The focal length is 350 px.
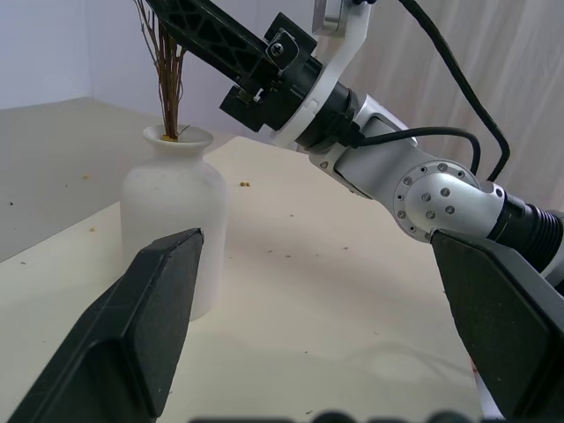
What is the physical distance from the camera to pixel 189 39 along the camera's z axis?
0.182 metres

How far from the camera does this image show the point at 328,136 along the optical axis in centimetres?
22.6

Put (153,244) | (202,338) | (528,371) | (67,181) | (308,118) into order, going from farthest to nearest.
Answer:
(67,181), (202,338), (308,118), (153,244), (528,371)

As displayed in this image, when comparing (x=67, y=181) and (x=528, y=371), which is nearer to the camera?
(x=528, y=371)

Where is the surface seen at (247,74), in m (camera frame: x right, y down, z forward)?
(-0.020, -0.078, 0.193)

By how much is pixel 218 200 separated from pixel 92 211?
233 millimetres

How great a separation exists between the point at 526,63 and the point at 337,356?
973 mm

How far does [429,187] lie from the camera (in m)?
0.223

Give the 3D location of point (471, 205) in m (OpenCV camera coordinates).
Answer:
(0.121, -0.005, 0.221)

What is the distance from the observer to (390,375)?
25.5cm

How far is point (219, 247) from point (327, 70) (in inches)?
5.58

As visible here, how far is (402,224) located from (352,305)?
0.364 ft

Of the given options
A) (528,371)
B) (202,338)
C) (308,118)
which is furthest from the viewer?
(202,338)

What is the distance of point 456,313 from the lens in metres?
0.089

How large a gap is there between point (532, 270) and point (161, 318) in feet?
0.255

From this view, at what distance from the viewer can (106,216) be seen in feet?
1.273

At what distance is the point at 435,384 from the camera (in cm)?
25.4

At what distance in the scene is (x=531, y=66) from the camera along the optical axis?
871 millimetres

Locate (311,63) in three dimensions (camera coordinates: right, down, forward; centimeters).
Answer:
(1.7, -8.7, 19.9)

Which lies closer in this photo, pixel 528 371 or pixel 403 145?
pixel 528 371

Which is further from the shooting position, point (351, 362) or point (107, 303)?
point (351, 362)

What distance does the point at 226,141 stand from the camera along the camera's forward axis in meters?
0.714
